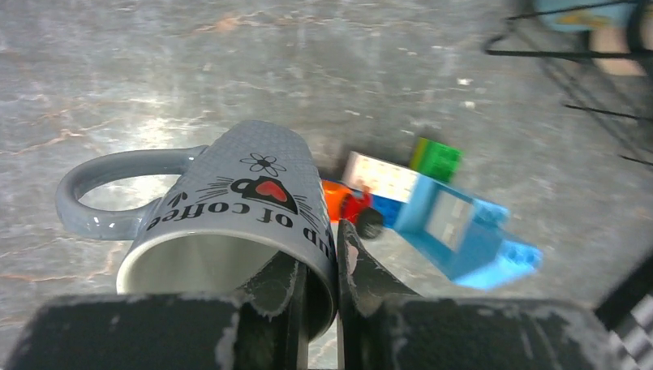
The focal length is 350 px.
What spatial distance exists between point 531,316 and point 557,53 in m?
0.43

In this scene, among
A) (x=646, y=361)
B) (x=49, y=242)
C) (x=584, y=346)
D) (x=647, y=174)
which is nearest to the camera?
(x=584, y=346)

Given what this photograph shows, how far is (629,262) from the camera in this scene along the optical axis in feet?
1.65

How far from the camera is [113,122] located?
0.916 feet

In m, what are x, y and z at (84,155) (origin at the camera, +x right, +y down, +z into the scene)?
(-0.194, -0.024, 0.280)

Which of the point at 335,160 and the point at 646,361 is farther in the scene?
the point at 646,361

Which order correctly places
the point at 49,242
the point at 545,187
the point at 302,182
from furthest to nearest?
the point at 545,187
the point at 49,242
the point at 302,182

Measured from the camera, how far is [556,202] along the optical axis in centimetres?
43.1

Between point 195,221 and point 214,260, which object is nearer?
point 195,221

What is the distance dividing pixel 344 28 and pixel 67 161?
0.25 metres

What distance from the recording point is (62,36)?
25.5 centimetres

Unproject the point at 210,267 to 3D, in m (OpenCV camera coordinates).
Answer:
(-0.048, 0.034, 0.144)

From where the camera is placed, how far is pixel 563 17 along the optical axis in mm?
308

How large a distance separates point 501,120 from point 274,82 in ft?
0.81

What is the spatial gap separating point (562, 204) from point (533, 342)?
1.610 ft

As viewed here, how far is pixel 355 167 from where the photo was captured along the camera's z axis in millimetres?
315

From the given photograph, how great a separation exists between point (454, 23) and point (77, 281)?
417mm

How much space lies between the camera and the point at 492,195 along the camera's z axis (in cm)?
40.1

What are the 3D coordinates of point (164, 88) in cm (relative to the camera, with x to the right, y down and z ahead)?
(-13.1, -7.8, 28.2)

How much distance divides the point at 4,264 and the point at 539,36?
1.760 ft

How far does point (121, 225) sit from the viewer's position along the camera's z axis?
0.12 meters

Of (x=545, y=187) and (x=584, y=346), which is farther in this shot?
(x=545, y=187)

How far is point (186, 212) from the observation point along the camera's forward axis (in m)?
0.10
